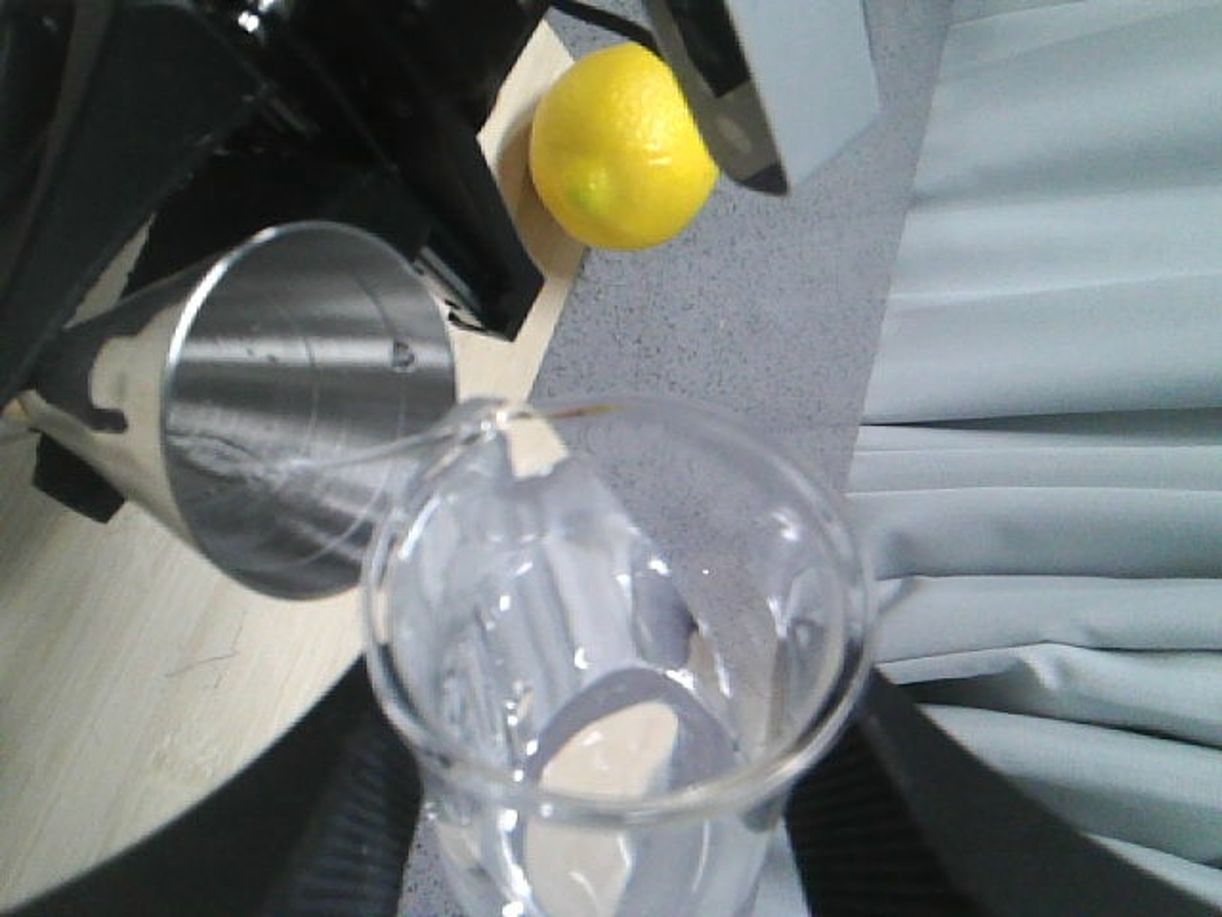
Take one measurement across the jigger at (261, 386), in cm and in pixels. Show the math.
Actual size ≈ 4.3 cm
Endpoints: (161, 519), (375, 238)
Size in the image = √((375 - 161)² + (519 - 238)²) = 353 px
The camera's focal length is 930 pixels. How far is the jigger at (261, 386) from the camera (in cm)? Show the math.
Depth = focal length × actual size / size in the image = 930 × 4.3 / 353 = 11.3 cm
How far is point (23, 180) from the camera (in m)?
0.129
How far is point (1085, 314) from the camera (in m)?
0.593
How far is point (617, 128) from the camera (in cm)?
29.0
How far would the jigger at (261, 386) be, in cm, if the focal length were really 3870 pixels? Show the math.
Depth = focal length × actual size / size in the image = 3870 × 4.3 / 353 = 47.1 cm
